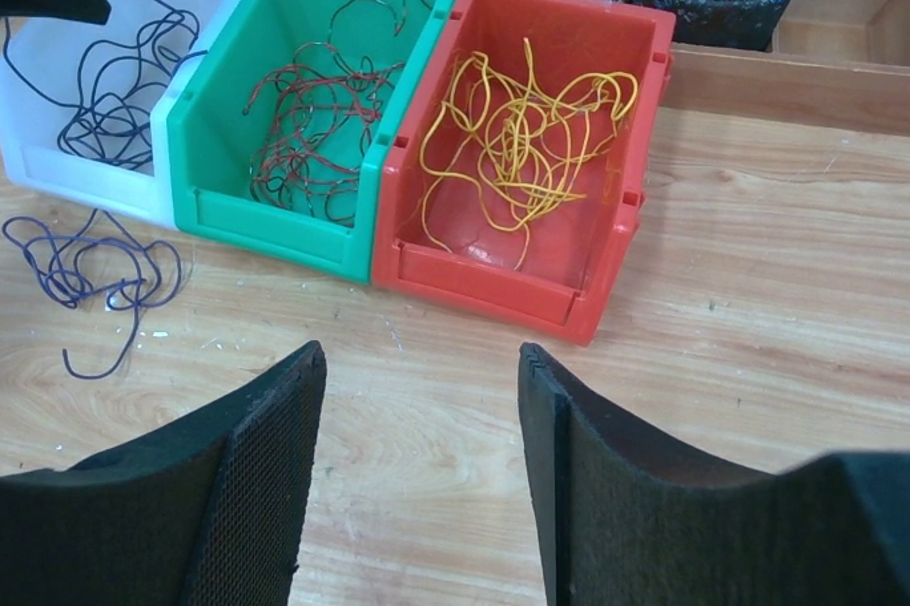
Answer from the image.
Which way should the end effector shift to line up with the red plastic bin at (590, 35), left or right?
Right

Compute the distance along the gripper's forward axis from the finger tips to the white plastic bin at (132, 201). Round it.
Approx. 17 centimetres

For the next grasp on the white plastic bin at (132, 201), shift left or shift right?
Left

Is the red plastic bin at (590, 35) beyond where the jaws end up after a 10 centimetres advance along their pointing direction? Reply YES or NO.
YES

